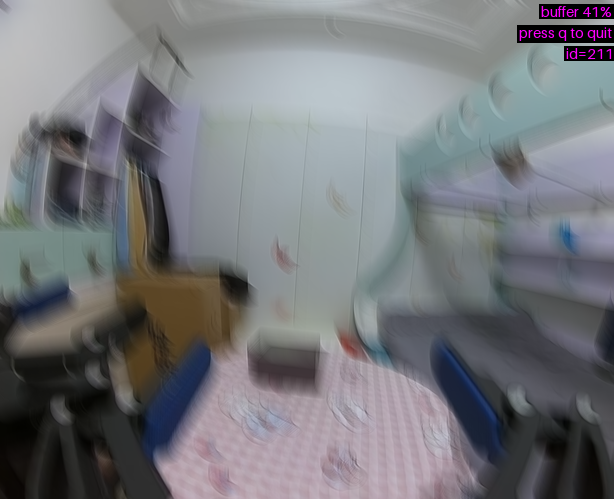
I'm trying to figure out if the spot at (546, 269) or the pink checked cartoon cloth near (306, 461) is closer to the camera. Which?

The pink checked cartoon cloth near (306, 461).

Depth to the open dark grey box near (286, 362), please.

I'd estimate 51.7 centimetres.

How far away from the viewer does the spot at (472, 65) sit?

165.3 centimetres from the camera.

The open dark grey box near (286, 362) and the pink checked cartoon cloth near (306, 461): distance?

Around 22.9 centimetres.

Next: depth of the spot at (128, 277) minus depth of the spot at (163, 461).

by 78.6 centimetres

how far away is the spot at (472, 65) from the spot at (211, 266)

Roughly 261.2 centimetres.

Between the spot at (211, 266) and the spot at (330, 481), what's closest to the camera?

The spot at (330, 481) is in front.

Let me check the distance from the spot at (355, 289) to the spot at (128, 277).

~135.9 centimetres

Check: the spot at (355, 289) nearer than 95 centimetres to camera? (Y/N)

N

